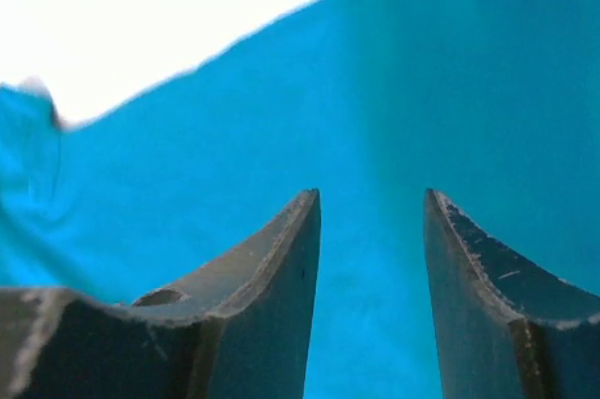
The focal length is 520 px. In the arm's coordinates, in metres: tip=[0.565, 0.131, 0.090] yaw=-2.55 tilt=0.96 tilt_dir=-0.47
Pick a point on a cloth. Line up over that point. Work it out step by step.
Cloth: pixel (534, 68)
Spot straight below the gripper: (470, 172)
Gap right in the image: about 0.025 m
Gap up in the image: about 0.040 m
Image right, in the arm's axes = (cos(yaw), sin(yaw)) = (cos(-2.55), sin(-2.55)) = (-0.830, -0.558)
Image up, in the arm's axes = (-sin(yaw), cos(yaw)) = (0.558, -0.830)
Move = gap right * image right + gap up * image up = 0.025 * (-0.830, -0.558) + 0.040 * (0.558, -0.830) = (0.002, -0.047) m
Target = tip + move = (0.565, 0.131) + (0.002, -0.047) = (0.567, 0.084) m
Distance to move = sqrt(0.002^2 + (-0.047)^2) = 0.047 m
Already lined up (within 0.02 m)? 0.047 >= 0.02, so no
